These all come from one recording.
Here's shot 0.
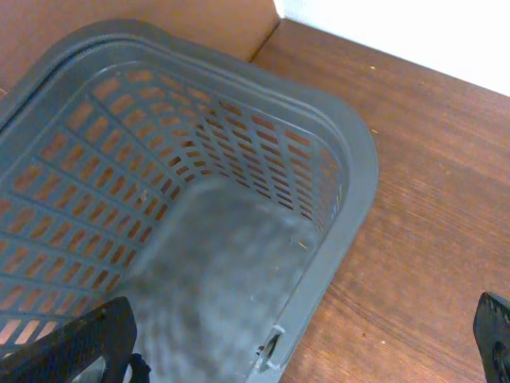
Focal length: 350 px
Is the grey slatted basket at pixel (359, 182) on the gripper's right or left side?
right
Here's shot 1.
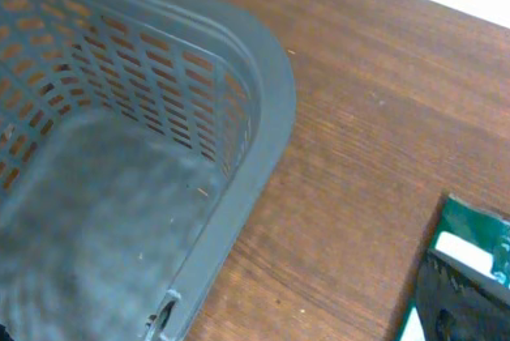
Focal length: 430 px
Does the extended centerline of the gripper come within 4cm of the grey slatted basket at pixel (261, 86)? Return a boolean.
true
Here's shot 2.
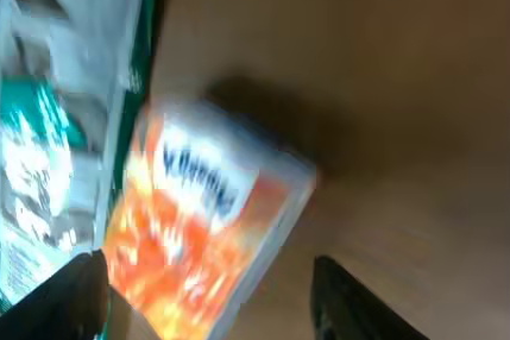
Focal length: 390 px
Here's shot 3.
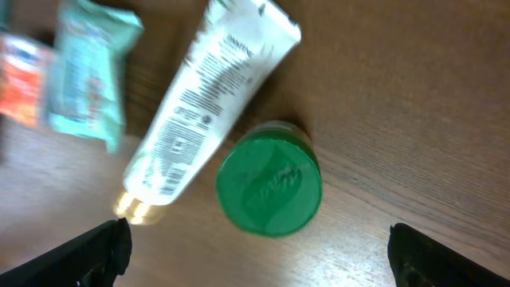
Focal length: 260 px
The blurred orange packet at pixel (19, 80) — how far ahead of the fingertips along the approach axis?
16.6cm
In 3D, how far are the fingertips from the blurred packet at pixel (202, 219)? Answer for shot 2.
2.4cm
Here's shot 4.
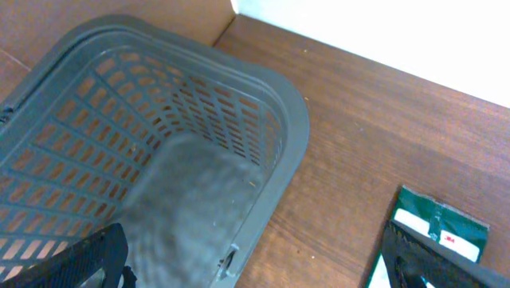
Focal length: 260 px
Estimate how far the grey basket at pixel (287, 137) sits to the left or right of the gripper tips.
2.7cm right
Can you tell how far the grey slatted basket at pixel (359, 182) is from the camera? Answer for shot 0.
21.3cm
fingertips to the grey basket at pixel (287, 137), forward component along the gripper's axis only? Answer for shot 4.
12.5cm
